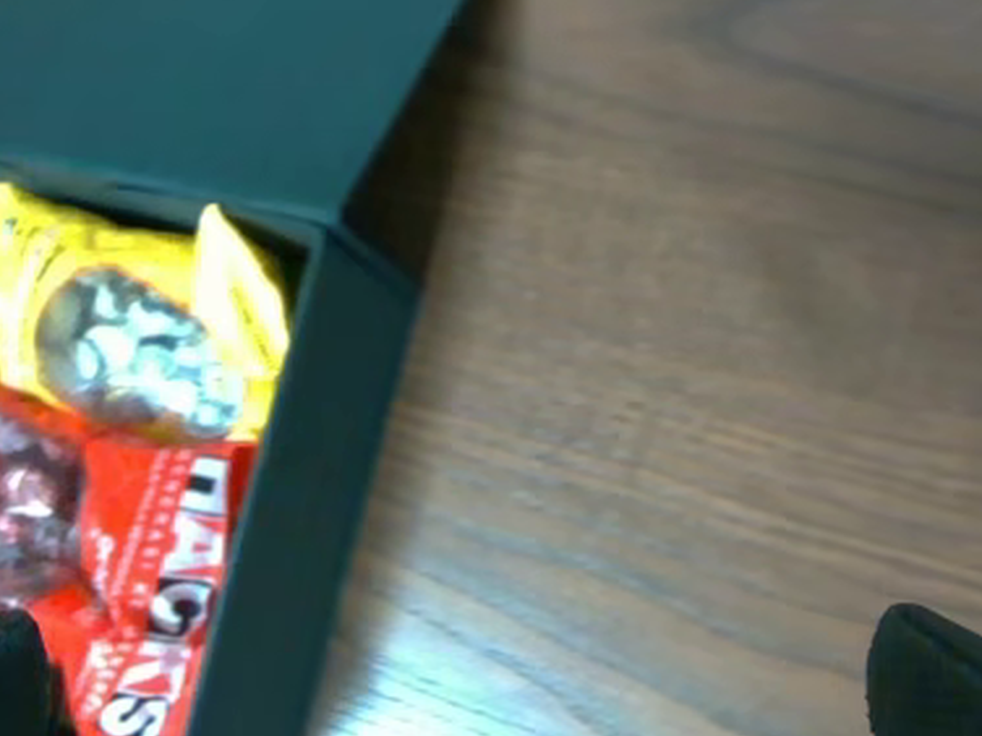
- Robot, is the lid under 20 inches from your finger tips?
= Yes.
